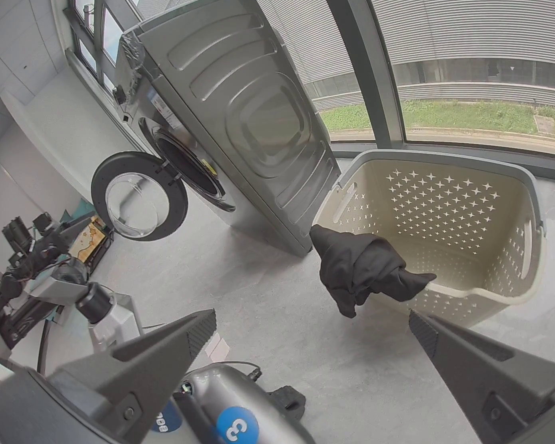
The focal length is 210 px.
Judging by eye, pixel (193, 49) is 35 cm from the camera.
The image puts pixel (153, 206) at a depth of 82 cm.
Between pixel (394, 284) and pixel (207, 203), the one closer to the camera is pixel (394, 284).
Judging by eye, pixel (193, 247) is 129 cm from the camera.
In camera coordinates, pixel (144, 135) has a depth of 69 cm.
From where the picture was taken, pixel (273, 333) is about 68 cm away.
